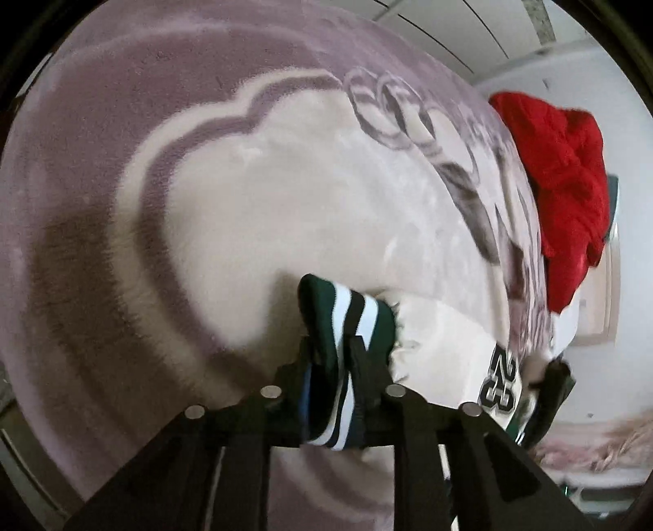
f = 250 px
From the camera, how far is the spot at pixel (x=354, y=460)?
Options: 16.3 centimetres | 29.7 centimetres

16.3 centimetres

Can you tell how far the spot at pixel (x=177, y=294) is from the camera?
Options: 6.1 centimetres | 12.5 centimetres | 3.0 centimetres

12.5 centimetres

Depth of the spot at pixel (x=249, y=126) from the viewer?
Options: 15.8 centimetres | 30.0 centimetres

15.8 centimetres

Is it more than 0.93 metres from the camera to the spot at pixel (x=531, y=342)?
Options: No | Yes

No

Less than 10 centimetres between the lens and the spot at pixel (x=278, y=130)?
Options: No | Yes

No

